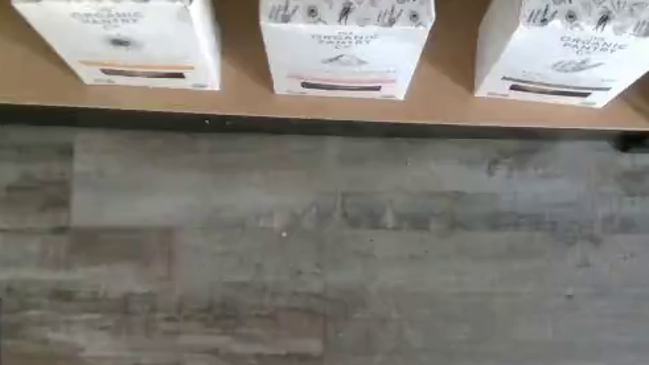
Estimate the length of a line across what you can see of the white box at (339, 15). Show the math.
Real span ≈ 12.0 cm
Edge pixels: (260, 13), (433, 19)
Apparent span = √((433 − 260)² + (19 − 13)²) = 173 px
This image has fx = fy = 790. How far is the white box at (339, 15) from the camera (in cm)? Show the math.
Distance from the camera = focal length × real span / apparent span = 790 × 12.0 / 173 = 54.8 cm
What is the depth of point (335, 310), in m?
0.78
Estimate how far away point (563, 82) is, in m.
0.68
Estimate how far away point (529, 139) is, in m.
0.81
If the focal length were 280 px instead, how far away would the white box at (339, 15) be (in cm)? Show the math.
Distance from the camera = focal length × real span / apparent span = 280 × 12.0 / 173 = 19.4 cm
